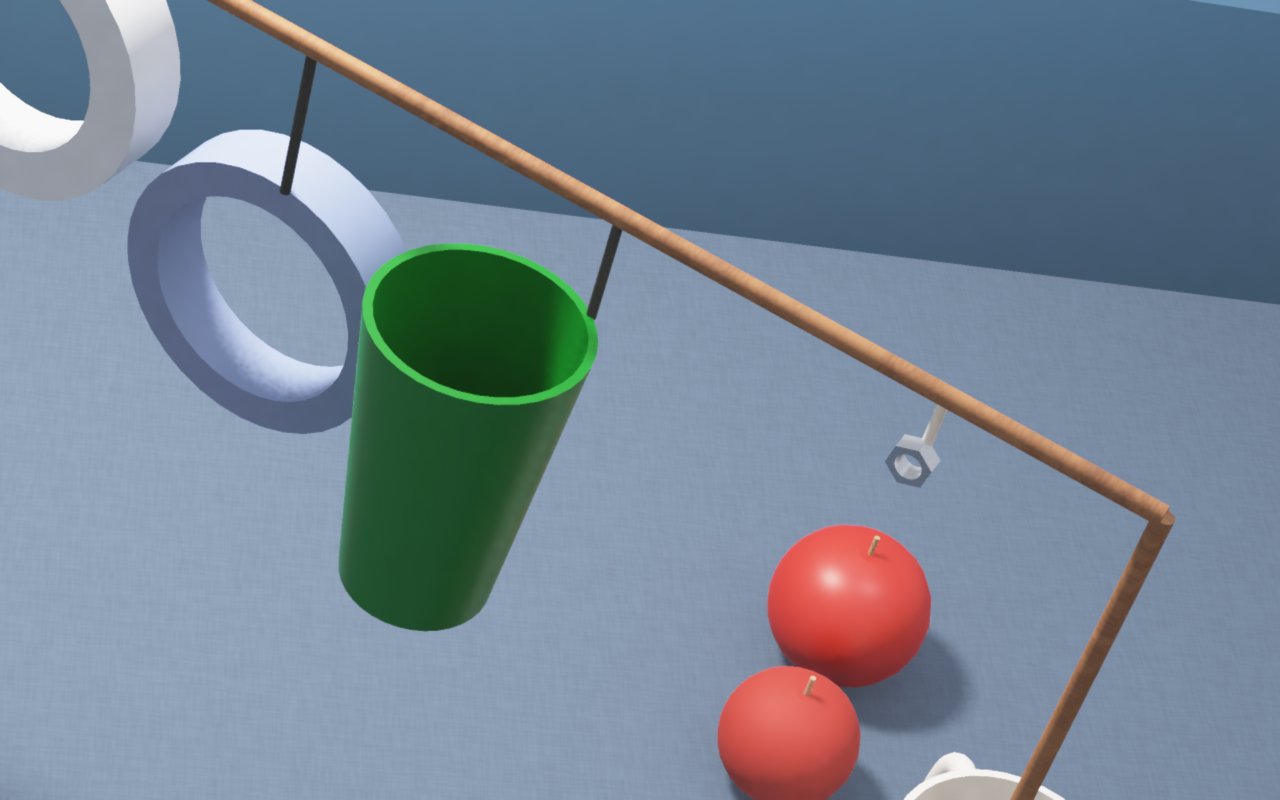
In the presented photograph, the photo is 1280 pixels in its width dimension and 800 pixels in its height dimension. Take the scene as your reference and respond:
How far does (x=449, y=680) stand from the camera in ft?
4.09

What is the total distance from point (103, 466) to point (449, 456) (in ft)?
1.54

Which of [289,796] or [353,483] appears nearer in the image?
[353,483]

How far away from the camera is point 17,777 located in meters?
1.15

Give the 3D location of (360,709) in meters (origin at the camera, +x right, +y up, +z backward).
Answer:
(-0.117, -0.130, -1.222)

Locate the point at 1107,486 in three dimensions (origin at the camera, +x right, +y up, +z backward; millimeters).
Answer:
(131, -24, -814)

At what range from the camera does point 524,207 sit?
165.1cm

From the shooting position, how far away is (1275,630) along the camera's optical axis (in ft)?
4.57

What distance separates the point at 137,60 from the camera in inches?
36.41

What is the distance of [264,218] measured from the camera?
1441mm

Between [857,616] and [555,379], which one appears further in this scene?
[857,616]

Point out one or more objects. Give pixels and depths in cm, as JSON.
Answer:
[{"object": "nut", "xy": [905, 468], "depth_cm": 84.7}]

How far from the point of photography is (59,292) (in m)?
1.37

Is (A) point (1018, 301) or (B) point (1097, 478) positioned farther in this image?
(A) point (1018, 301)

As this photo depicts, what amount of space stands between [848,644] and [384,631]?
0.20 meters

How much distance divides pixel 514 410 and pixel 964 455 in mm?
623

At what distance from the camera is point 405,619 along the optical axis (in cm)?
91.5

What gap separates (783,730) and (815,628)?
7.0cm
